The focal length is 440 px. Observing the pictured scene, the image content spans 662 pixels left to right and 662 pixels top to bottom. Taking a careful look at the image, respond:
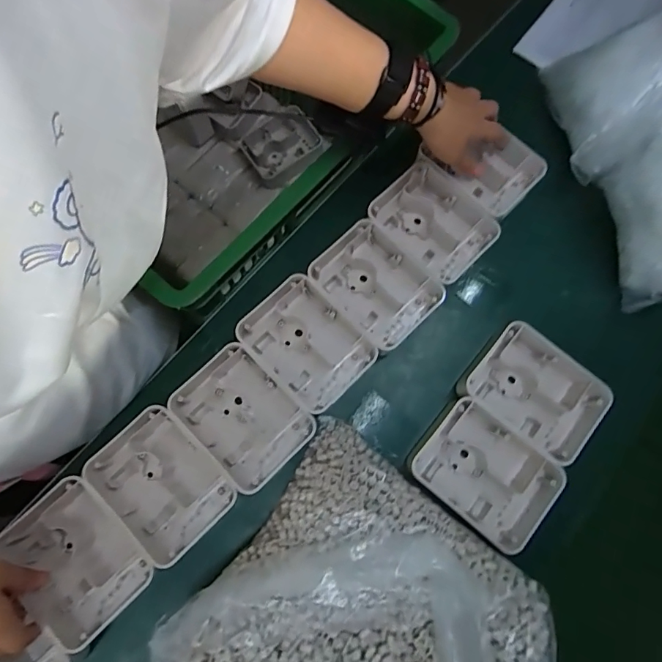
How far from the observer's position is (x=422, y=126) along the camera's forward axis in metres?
0.406

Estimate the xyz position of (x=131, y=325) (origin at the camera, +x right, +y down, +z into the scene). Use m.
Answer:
(-0.194, -0.005, 0.423)

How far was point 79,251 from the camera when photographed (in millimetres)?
218

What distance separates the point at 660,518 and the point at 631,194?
40.1 centimetres

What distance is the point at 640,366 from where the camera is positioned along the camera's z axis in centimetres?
56.9

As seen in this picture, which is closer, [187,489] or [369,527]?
[369,527]

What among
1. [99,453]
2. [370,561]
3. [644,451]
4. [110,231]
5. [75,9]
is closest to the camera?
[75,9]

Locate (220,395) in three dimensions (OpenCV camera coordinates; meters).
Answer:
(-0.119, 0.070, 0.468)

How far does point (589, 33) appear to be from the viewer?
624 millimetres

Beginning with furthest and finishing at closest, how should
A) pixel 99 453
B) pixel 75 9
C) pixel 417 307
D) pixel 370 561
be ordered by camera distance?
pixel 417 307 > pixel 99 453 > pixel 370 561 > pixel 75 9

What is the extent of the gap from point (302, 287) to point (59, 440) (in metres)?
0.276

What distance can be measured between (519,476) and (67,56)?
1.644 ft

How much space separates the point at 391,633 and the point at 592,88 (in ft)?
1.975

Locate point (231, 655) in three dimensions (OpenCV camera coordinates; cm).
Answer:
(-8.1, 26.4, 35.4)

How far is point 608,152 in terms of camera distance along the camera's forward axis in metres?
0.474

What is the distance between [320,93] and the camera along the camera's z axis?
0.371 metres

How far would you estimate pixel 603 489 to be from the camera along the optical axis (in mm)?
586

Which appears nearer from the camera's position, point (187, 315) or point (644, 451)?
point (187, 315)

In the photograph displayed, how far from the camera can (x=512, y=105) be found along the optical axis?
0.552 m

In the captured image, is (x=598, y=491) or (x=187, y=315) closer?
(x=187, y=315)

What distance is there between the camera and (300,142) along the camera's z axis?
0.804 meters

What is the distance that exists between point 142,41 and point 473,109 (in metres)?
0.339

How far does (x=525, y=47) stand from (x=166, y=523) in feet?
2.442
